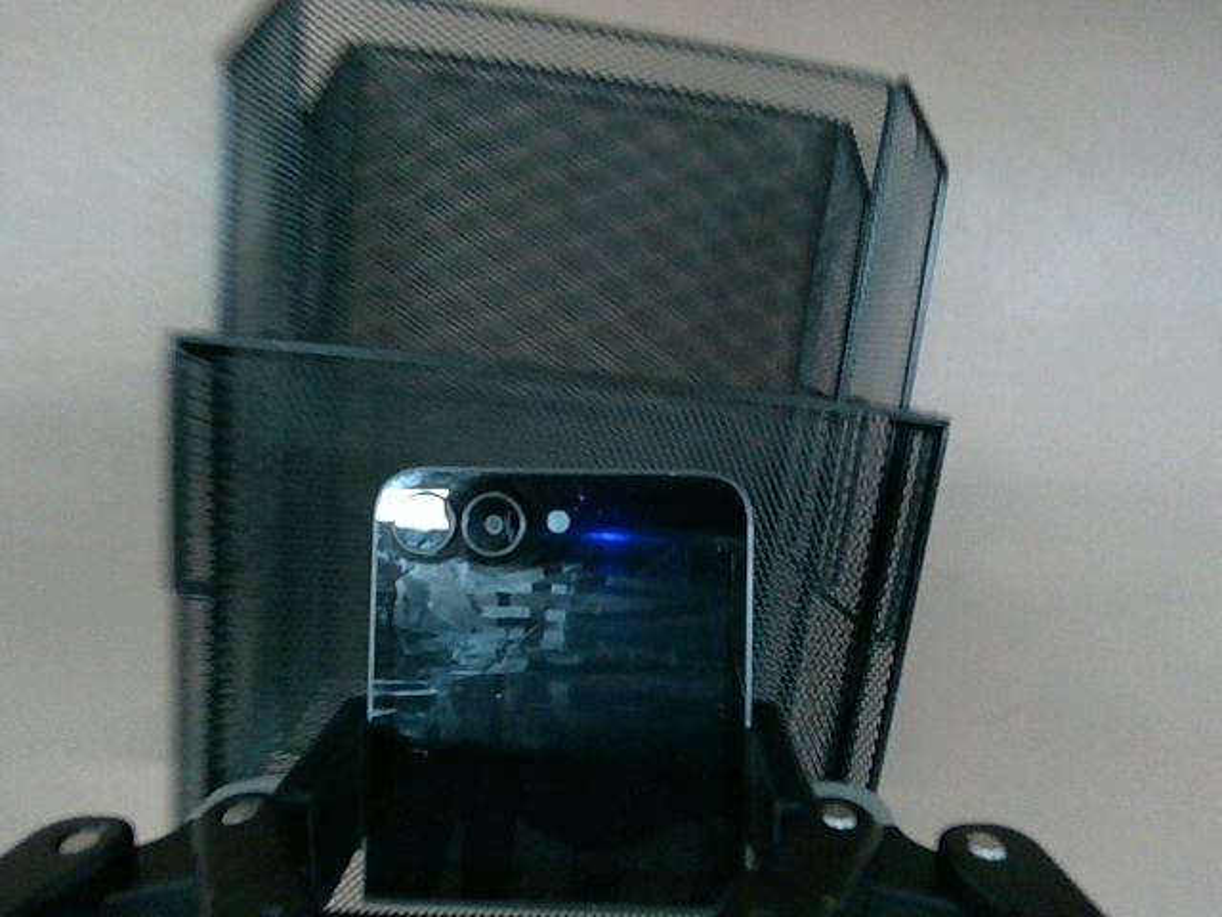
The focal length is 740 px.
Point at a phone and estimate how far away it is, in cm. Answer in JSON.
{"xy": [562, 612], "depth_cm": 14.8}
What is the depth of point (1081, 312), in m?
0.40
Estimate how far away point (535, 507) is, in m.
0.15
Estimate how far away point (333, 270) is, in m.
0.35
